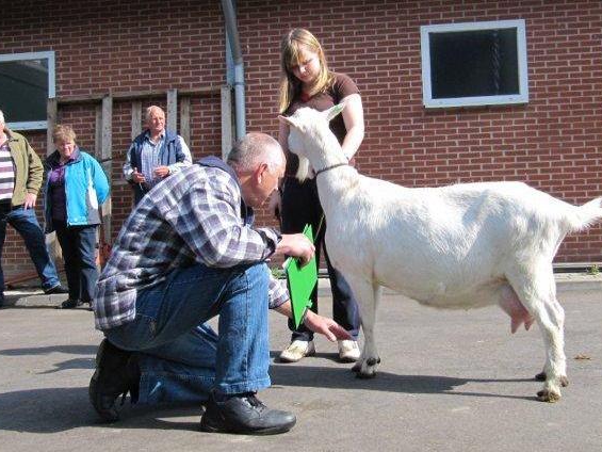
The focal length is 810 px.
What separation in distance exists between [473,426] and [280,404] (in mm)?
1011

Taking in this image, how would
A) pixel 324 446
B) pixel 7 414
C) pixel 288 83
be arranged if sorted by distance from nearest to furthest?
pixel 324 446 → pixel 7 414 → pixel 288 83

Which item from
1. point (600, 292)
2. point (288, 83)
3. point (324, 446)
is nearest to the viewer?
point (324, 446)

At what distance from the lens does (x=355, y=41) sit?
9.73 metres

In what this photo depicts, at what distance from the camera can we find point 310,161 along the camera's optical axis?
16.0ft

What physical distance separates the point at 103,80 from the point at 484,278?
7.16 metres

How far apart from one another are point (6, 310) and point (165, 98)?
3197 millimetres

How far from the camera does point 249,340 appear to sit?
350cm

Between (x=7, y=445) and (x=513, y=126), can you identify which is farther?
(x=513, y=126)

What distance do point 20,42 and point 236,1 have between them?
2.87 m

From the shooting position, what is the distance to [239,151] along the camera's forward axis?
367cm

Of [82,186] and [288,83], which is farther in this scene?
[82,186]

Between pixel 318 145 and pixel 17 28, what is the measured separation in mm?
7003

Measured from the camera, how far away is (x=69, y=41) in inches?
404

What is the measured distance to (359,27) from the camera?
9.71m

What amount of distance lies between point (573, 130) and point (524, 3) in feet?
5.21

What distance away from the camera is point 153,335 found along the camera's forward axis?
3.58 meters

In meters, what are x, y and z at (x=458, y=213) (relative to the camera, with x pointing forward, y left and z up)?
(4.30, -0.83, 0.06)

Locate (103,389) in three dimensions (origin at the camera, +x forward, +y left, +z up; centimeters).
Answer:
(373, 90, -75)

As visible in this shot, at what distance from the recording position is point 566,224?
413 cm

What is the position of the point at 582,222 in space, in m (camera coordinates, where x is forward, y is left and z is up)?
(4.14, -1.42, 0.02)

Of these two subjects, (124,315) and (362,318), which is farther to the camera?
(362,318)

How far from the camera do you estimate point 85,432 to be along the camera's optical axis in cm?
369
